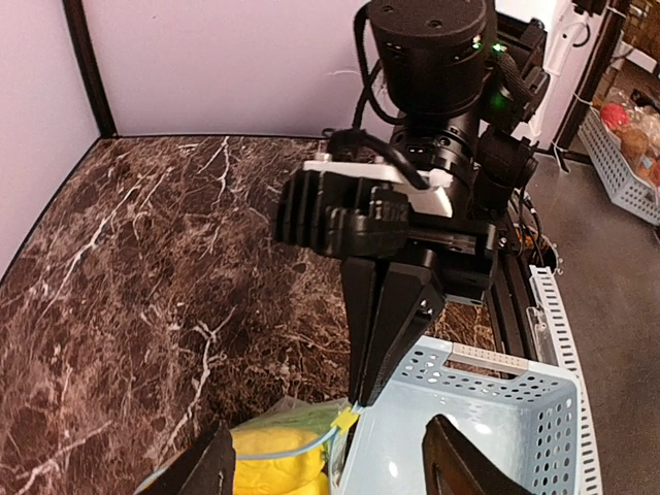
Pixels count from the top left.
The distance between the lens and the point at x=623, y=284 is 43.7 centimeters.
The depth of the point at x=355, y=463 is 29.0 centimeters.
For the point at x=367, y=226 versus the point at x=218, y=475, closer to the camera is the point at x=218, y=475.
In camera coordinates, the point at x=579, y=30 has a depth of 27.9 centimeters.
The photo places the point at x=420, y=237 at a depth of 16.9 centimeters.
